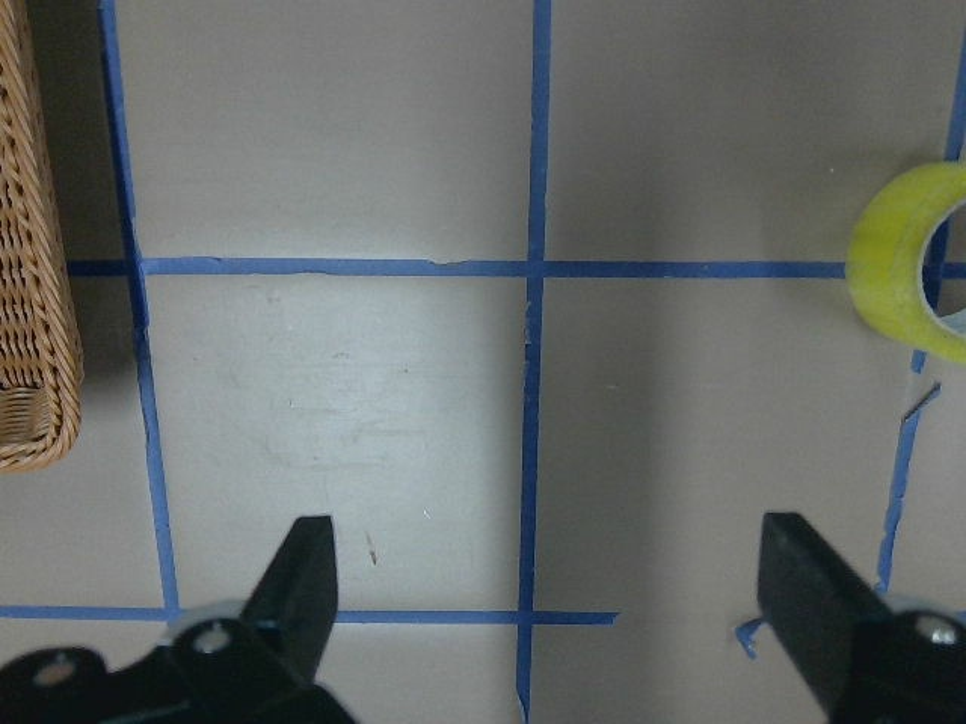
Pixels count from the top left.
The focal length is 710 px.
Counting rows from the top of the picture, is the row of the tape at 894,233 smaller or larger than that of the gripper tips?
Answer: smaller
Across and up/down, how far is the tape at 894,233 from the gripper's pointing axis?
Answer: 0.196 m right and 0.060 m up
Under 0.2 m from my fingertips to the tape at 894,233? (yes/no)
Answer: no
